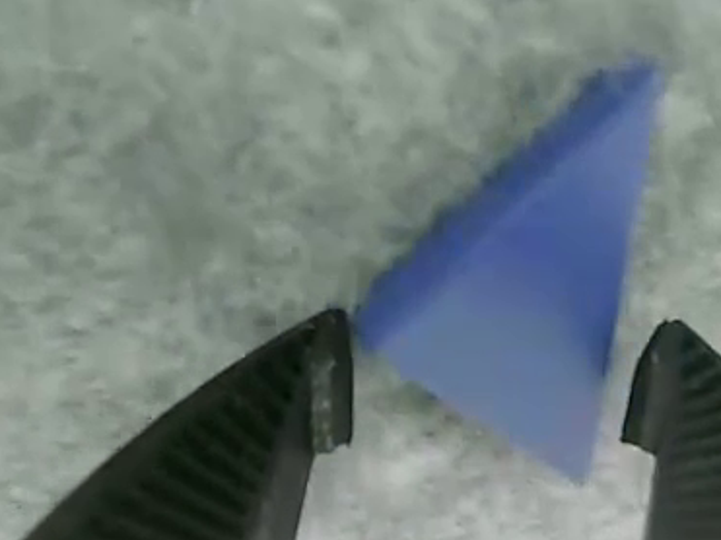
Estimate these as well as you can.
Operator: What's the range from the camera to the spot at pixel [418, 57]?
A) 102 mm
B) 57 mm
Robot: A
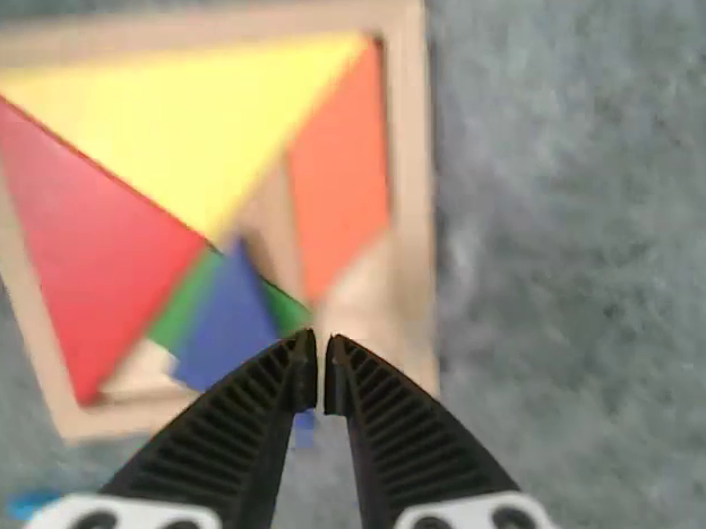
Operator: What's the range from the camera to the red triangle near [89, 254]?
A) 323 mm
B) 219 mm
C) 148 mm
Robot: C
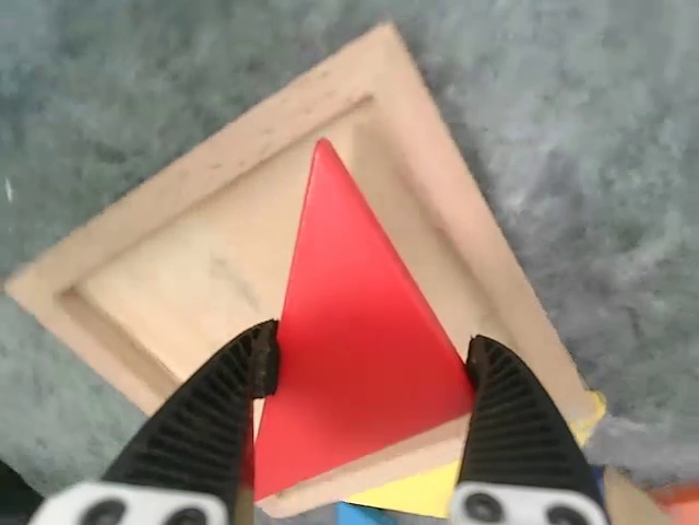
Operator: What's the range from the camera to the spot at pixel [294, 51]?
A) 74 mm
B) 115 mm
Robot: B
